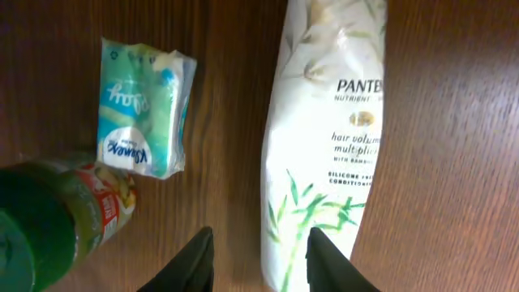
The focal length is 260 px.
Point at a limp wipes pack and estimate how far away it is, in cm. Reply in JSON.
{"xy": [147, 74], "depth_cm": 14.2}
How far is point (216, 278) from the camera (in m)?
0.199
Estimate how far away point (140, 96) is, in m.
0.146
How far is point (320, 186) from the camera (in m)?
0.138
